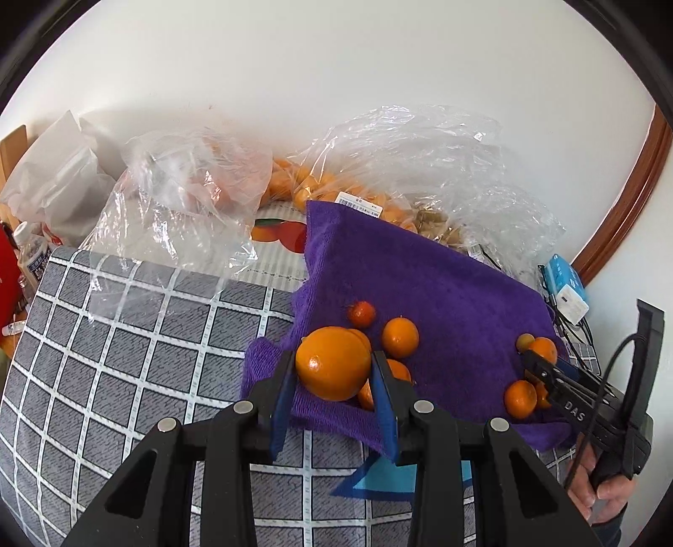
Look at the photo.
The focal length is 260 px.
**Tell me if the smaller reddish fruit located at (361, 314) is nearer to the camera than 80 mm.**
no

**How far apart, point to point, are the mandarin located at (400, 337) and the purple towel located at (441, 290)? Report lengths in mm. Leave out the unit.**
120

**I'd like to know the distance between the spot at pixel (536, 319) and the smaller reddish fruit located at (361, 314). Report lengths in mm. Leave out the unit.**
277

